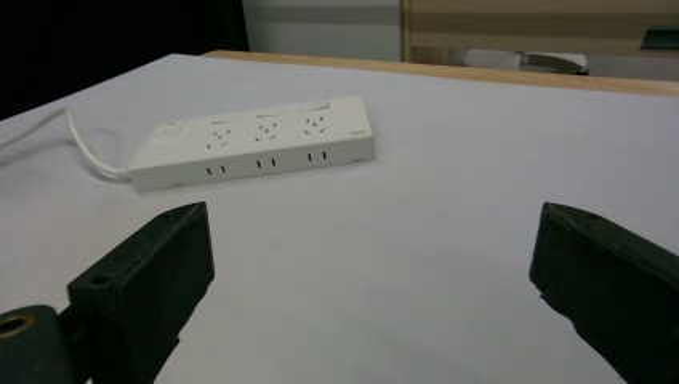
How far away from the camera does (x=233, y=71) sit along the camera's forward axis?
0.55m

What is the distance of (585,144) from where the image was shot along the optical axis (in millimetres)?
281

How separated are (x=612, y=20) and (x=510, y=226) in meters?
1.35

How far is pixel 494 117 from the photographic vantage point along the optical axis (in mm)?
335

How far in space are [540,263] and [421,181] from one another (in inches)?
7.26

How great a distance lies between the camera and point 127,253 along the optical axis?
0.07m

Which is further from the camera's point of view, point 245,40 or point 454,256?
point 245,40

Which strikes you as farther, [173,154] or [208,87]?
[208,87]

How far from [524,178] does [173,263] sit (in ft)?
0.83

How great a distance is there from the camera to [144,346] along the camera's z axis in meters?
0.06

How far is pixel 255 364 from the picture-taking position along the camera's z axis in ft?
0.56

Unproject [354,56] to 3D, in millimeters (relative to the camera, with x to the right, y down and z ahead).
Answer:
(75, -636, 1637)

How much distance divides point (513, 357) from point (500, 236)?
0.258ft

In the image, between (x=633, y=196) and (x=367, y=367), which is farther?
(x=633, y=196)

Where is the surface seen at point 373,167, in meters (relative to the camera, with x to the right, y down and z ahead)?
(0.029, -0.021, 0.293)

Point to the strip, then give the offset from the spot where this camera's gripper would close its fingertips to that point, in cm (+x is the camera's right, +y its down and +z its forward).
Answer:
(253, 138), offset (-8.4, -5.4, 19.5)

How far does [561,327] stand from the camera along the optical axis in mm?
167

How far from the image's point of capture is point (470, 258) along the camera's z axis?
0.675ft
